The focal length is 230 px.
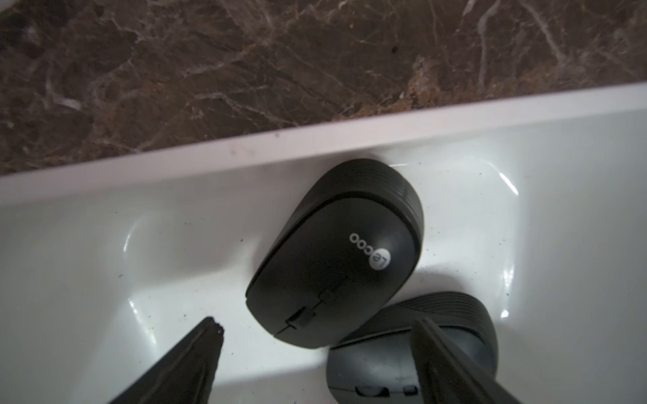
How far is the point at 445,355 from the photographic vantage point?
0.236ft

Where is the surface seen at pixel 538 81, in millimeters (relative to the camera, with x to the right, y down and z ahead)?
(114, -57, 116)

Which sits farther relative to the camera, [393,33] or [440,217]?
[440,217]

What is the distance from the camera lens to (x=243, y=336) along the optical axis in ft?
0.426

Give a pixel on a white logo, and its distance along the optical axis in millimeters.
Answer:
(380, 259), 89 millimeters

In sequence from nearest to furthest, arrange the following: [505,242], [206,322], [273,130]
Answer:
[206,322] → [273,130] → [505,242]

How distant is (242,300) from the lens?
0.410ft

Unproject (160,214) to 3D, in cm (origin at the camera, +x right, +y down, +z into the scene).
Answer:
(-7.8, 0.6, 11.3)

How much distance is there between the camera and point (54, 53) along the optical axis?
0.314ft

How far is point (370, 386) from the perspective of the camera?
11.5 cm

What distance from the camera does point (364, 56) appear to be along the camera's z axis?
0.106 meters

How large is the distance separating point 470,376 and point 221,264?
11.1 centimetres

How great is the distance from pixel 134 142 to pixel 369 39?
0.389 ft

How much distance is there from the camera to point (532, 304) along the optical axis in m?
0.136

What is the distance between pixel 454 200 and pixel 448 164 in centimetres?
1.9

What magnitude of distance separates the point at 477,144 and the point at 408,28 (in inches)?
2.55

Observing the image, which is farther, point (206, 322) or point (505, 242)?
point (505, 242)

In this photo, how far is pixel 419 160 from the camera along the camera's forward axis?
4.62 inches
